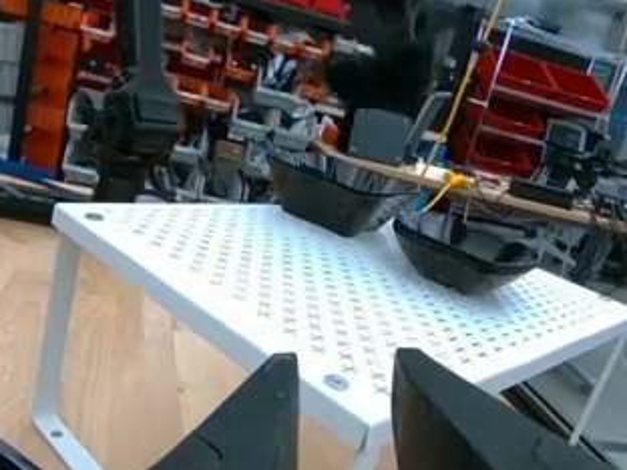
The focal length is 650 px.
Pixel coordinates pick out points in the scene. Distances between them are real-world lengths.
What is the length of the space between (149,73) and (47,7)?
6.850 ft

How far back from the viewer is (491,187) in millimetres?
2668

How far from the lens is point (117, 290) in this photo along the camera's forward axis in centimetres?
59.2

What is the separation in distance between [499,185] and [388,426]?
263.6cm

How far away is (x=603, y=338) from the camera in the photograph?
16.06 inches

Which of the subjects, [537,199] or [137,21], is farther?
[537,199]

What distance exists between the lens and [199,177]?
252.7 cm

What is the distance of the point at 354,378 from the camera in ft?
0.790

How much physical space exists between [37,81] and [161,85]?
6.951 feet

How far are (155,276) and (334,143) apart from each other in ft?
7.729

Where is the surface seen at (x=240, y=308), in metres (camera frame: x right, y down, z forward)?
(-0.032, 0.032, 0.276)

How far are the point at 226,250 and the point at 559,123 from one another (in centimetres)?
345.4

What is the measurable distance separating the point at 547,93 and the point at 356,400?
3.521 metres

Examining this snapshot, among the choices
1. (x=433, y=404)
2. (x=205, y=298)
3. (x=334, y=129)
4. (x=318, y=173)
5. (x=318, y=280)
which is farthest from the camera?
(x=334, y=129)

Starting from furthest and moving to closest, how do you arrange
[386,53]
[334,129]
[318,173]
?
[334,129] > [386,53] > [318,173]

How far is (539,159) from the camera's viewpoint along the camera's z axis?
3582 millimetres

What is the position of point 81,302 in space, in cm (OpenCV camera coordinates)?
(-20.2, 5.9, 54.8)

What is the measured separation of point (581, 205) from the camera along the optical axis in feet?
9.366

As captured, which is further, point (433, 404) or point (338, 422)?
point (338, 422)

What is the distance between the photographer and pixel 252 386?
88mm

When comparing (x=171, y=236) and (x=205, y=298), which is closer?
(x=205, y=298)

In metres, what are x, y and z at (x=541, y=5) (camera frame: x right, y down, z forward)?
(1.642, -1.660, 4.834)

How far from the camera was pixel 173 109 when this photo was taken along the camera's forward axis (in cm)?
70.2
